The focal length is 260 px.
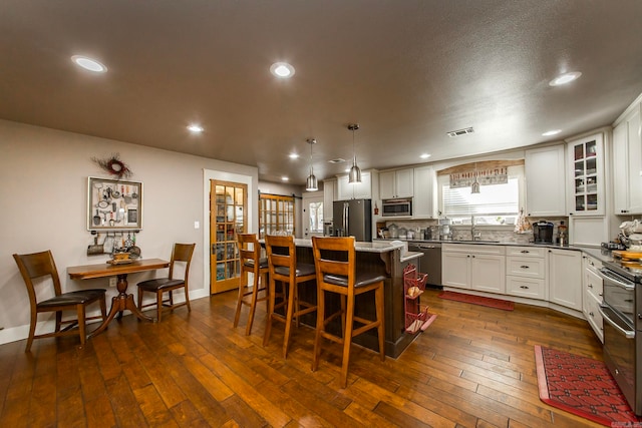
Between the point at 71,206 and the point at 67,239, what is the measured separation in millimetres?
398

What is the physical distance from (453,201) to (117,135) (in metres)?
5.55

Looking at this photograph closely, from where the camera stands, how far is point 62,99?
7.63 ft

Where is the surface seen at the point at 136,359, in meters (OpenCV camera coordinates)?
(-1.71, 1.35, 2.36)

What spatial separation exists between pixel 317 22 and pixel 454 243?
13.5ft

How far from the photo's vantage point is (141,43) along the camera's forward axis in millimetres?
1601

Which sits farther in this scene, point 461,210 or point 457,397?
point 461,210

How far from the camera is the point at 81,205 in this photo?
324 centimetres

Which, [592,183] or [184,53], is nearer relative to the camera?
[184,53]

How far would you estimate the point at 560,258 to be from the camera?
137 inches

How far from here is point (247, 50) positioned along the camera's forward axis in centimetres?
168

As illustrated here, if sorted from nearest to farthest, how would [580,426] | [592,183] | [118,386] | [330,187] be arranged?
[580,426]
[118,386]
[592,183]
[330,187]

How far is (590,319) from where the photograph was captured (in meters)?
2.87

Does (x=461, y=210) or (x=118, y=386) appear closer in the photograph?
(x=118, y=386)

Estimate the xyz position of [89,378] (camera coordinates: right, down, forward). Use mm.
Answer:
(-1896, 1349, 2092)

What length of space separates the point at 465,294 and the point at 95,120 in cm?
570

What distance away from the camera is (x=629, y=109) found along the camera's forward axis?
2590 mm

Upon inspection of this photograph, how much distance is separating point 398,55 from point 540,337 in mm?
3190

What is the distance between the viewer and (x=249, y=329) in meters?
2.86

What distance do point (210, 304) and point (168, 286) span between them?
0.81 metres

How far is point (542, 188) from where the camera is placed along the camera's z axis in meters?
3.83

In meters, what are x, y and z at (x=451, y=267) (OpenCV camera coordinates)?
(2.29, 0.93, 4.46)

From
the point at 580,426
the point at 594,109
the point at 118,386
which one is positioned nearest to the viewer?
the point at 580,426
